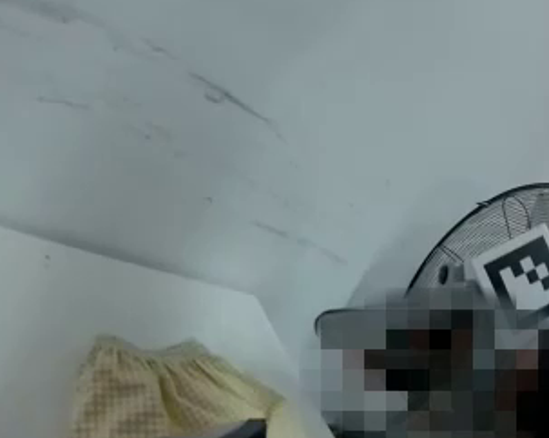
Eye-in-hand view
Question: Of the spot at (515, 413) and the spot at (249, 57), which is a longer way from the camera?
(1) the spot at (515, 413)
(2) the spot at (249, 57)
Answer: 2

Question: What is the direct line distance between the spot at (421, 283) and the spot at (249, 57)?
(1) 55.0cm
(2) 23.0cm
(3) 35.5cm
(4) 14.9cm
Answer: 1

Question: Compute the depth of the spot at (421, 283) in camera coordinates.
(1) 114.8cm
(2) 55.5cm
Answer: 2

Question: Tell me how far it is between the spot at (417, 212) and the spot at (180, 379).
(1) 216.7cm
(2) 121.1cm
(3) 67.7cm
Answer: 3

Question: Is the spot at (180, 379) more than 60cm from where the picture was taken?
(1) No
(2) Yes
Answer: 1

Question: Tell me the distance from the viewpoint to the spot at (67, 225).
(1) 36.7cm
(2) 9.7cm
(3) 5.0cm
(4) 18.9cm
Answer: 1

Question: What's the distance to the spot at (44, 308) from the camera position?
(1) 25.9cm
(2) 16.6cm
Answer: 1

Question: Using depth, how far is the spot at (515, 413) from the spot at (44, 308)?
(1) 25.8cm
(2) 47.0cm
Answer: 2

